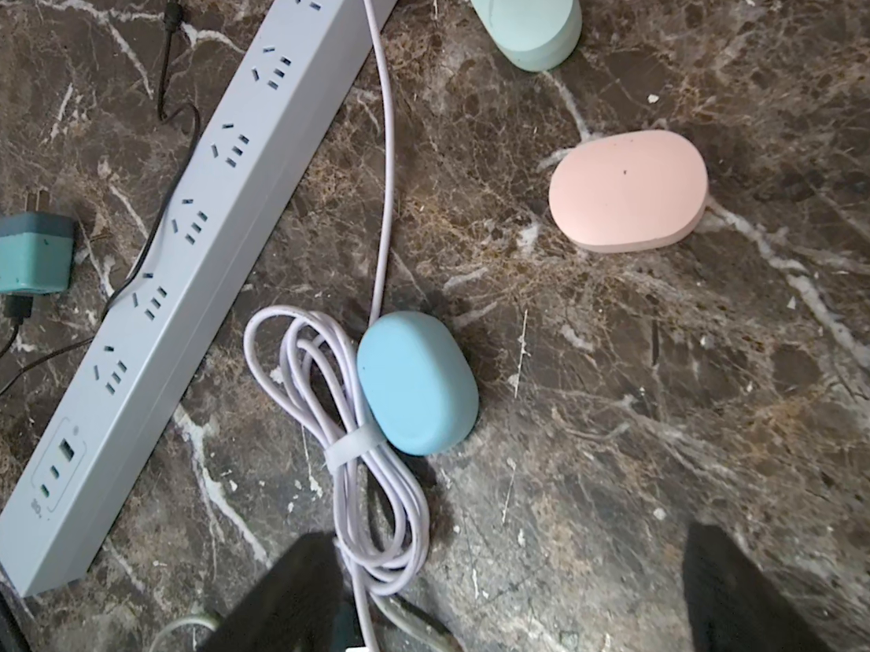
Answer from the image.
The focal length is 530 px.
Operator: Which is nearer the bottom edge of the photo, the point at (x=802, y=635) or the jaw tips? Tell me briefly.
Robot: The point at (x=802, y=635) is nearer the bottom of the photo than the jaw tips.
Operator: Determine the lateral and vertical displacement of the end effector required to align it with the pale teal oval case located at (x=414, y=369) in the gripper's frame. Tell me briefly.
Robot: The gripper should go 1.6 in left and 1.8 in down.
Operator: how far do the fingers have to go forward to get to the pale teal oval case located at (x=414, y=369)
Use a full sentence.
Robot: In the pointing direction, the distance still to close between the jaws and the pale teal oval case located at (x=414, y=369) is 4.4 in.
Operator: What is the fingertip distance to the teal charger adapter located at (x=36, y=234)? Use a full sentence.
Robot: The separation between the fingertips and the teal charger adapter located at (x=36, y=234) measures 15.0 in.
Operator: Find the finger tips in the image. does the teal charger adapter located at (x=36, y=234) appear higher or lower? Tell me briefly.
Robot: In the image, the teal charger adapter located at (x=36, y=234) appears higher than the finger tips.
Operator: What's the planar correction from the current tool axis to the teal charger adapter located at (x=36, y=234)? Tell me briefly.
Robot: You'd move 11.7 in left and 1.9 in down.
